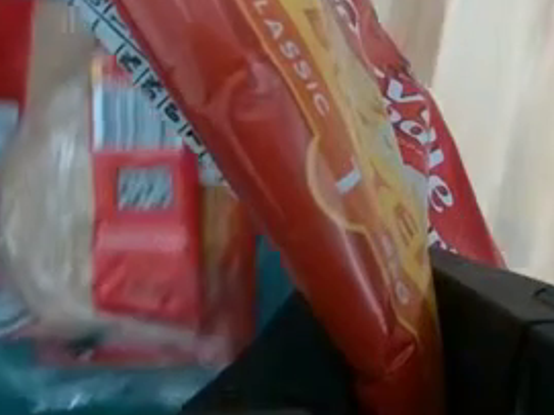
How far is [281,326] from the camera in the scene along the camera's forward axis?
0.079 metres

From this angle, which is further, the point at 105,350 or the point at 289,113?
the point at 105,350

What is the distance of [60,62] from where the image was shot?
0.938 feet

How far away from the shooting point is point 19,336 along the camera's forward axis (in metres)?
0.306

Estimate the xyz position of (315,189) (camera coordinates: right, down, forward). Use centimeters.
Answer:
(0.4, -0.2, 7.4)

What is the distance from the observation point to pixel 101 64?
27.7cm

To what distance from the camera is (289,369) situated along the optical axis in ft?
0.221

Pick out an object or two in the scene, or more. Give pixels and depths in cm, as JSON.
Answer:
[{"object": "held bag", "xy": [295, 119], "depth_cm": 7.3}]

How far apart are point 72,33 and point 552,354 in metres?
0.262

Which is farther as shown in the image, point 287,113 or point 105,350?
point 105,350

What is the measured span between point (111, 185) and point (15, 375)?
0.115 meters

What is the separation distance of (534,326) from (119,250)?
23.5 centimetres

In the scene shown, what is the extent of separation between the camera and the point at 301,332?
7.6 cm

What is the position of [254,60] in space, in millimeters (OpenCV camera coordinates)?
(-2, -16, 71)

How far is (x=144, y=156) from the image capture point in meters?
0.277

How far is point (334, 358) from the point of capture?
7.0 cm
